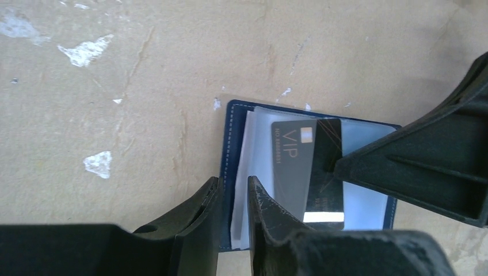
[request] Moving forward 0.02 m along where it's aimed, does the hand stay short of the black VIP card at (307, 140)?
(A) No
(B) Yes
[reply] (B)
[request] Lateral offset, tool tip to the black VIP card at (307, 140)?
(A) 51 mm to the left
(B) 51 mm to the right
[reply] (B)
